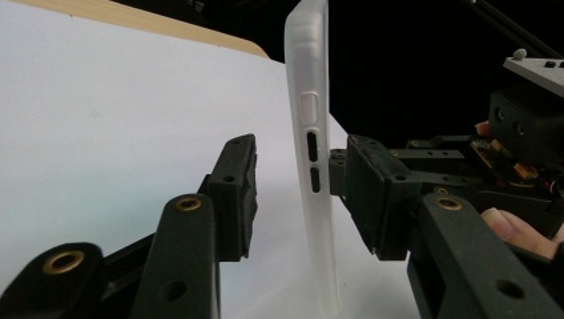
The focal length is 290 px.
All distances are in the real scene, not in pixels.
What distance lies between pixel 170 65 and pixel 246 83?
0.402 feet

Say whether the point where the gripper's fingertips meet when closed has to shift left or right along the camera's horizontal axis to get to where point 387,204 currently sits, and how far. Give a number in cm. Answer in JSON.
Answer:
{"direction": "right", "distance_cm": 2.0}

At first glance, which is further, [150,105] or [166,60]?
[166,60]

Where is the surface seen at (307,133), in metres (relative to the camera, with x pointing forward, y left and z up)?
(0.086, -0.008, 0.008)

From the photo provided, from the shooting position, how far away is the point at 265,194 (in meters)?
0.30

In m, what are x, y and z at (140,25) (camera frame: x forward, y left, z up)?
(0.394, 0.194, 0.184)

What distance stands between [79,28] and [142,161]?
0.18 metres

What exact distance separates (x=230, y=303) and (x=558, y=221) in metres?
0.20

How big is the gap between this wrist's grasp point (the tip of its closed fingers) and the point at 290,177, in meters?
0.23

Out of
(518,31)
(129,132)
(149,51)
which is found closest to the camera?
(129,132)

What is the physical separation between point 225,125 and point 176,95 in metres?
0.06

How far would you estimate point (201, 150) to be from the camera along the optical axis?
0.937ft

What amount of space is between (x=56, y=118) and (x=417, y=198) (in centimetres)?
25.0

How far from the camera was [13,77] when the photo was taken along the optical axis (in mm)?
216

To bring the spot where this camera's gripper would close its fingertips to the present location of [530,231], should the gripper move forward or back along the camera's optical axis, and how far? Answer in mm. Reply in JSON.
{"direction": "forward", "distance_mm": 29}

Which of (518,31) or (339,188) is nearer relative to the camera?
(339,188)

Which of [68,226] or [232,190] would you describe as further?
[68,226]

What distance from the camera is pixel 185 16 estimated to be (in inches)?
35.86

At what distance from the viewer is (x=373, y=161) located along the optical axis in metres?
0.09

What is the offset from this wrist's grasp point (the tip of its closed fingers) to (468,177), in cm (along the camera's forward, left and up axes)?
(4.9, -9.7, -0.3)

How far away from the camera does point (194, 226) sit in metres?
0.07

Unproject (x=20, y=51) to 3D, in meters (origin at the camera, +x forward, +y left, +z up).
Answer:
(0.234, 0.213, 0.088)

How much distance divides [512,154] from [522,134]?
16 millimetres

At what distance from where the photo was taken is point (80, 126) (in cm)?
22.2

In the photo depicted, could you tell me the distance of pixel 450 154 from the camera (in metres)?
0.18

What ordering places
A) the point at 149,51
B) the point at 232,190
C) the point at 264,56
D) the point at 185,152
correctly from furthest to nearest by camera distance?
the point at 264,56
the point at 149,51
the point at 185,152
the point at 232,190

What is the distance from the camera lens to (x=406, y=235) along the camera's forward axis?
8.2 cm
